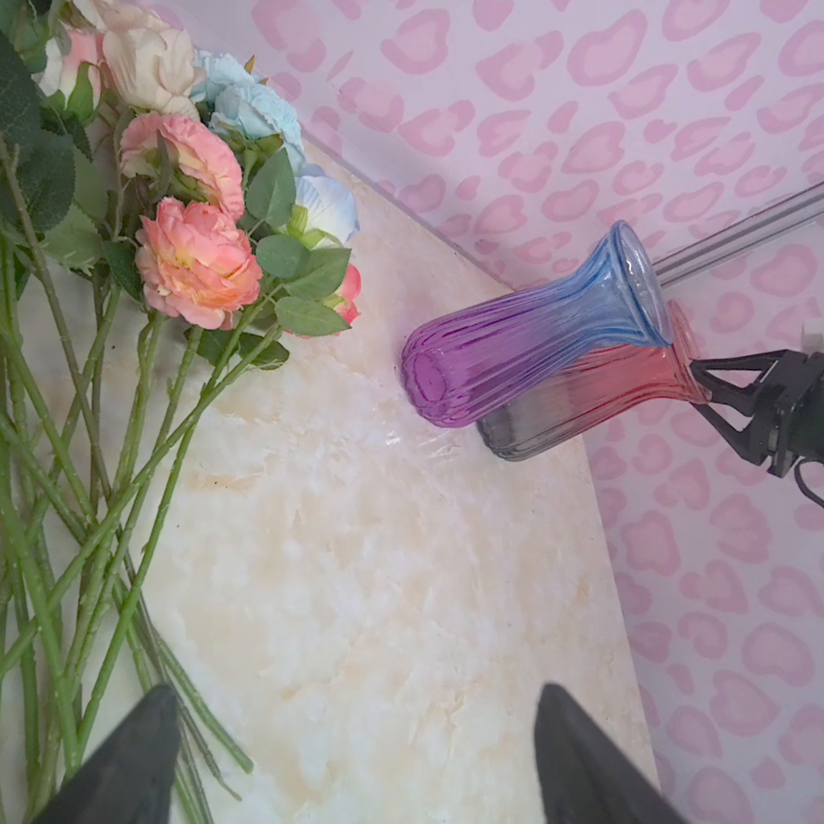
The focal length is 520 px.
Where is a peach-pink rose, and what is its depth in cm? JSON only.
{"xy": [194, 258], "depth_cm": 29.0}
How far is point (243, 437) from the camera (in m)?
0.37
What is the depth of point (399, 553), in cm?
44.5
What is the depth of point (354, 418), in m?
0.46
